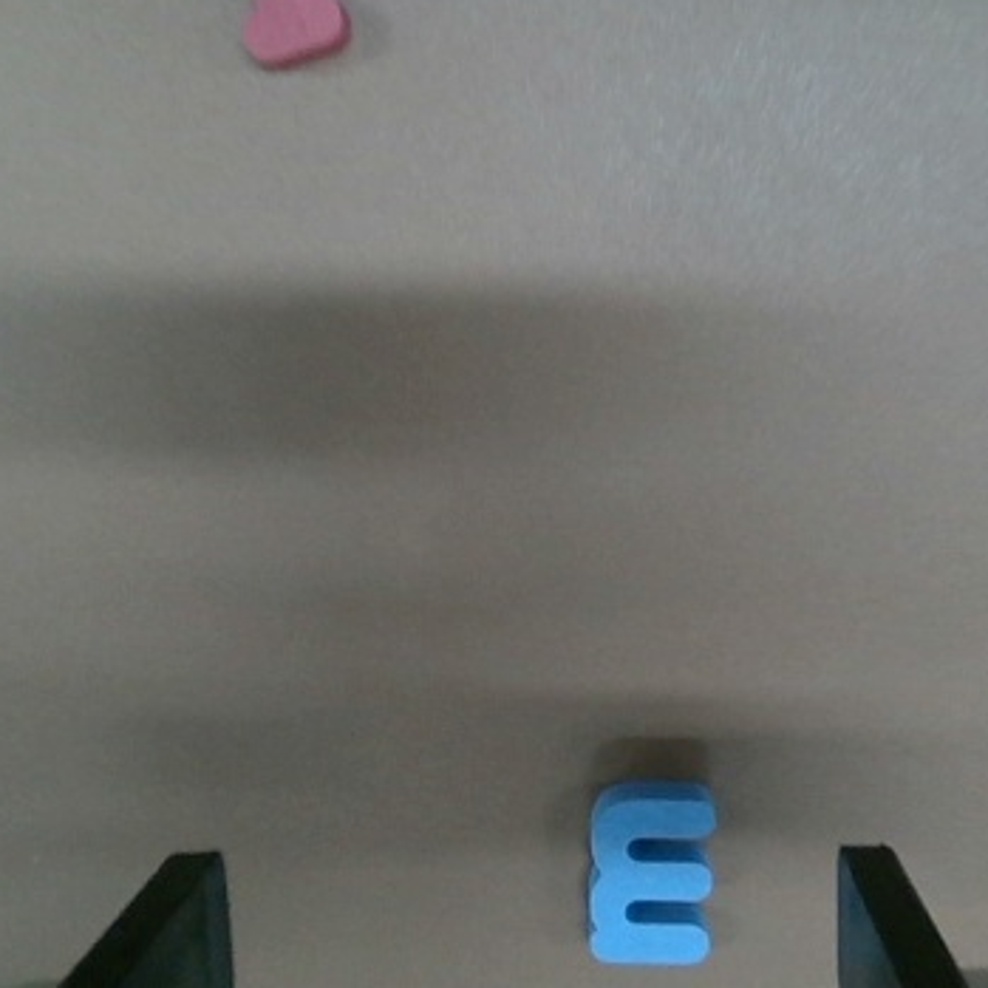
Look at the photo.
Estimate the sideways and vertical offset of the small blue curled foam letter at x=652, y=876 from the gripper's line of sight. (Unit: mm) Right: 20 mm, then down: 23 mm
What's the along-axis gap between the gripper tips and the small blue curled foam letter at x=652, y=876, in mm? 43 mm
